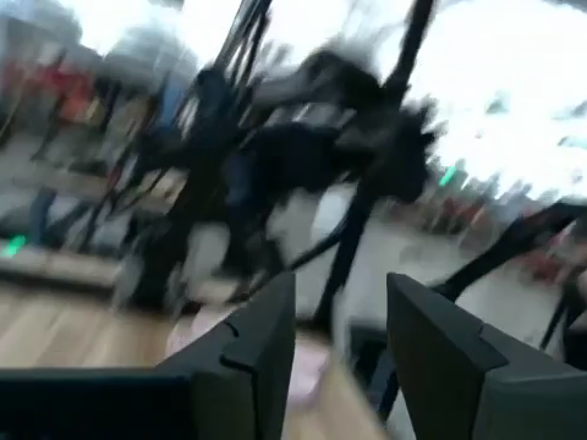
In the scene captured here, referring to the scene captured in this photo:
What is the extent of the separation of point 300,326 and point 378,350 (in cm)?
20.2

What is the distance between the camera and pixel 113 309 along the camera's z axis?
741mm

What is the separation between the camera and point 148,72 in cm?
368.9

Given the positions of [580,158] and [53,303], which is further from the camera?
[580,158]

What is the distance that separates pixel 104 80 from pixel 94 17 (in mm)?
560

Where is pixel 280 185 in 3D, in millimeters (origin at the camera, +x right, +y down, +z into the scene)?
(-11, -31, 351)

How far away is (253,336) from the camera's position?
0.223 feet

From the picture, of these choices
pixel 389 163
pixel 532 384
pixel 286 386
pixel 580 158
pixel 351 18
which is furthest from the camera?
pixel 580 158

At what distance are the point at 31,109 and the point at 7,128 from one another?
302 mm

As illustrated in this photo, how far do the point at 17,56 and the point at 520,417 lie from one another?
479.2 cm

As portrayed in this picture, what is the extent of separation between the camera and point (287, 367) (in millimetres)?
88

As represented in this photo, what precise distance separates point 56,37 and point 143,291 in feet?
12.971

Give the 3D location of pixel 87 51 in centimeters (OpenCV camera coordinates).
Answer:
(-190.0, -155.5, 373.1)

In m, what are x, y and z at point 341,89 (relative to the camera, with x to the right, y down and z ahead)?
(0.045, -0.121, 0.368)

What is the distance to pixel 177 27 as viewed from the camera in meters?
3.633

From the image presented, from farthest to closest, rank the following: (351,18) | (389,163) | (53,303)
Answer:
(351,18) → (53,303) → (389,163)

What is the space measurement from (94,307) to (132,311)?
65mm

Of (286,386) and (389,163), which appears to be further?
(389,163)

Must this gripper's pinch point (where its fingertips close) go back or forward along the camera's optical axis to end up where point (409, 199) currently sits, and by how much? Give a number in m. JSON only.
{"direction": "forward", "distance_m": 0.229}

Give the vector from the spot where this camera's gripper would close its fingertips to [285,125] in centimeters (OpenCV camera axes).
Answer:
(-2.1, -10.1, 23.2)

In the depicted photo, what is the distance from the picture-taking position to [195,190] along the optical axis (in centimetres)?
72.4

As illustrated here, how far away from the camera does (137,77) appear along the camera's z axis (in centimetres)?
370.6

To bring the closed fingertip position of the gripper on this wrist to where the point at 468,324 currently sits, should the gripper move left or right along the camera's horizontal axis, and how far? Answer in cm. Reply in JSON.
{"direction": "right", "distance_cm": 1.8}

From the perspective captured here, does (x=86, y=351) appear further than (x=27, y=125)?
No

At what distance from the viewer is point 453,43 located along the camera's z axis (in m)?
3.682

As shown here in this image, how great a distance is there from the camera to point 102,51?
3714 millimetres

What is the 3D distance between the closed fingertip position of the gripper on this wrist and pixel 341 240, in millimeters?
745
